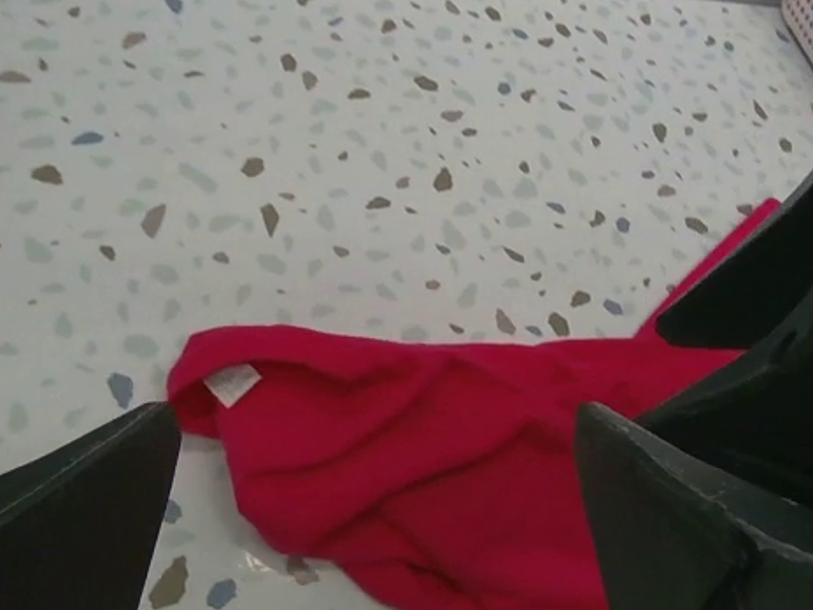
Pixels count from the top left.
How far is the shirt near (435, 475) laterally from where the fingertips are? right by 2.2 cm
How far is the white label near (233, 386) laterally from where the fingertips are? left by 8.4 cm
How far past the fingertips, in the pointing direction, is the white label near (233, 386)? 12.8 cm
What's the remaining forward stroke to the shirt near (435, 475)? 9.0 cm
